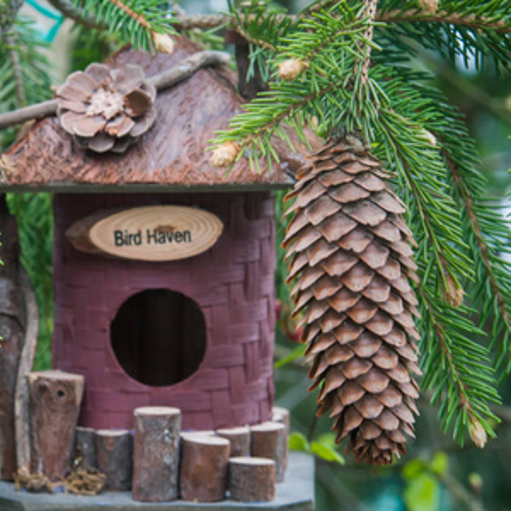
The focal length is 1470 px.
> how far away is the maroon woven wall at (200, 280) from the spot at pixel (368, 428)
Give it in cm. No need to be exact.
17
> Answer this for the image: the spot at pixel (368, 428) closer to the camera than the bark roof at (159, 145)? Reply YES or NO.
YES.
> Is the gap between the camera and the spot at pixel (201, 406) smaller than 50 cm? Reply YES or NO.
NO.
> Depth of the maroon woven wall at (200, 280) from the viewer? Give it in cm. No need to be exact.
67
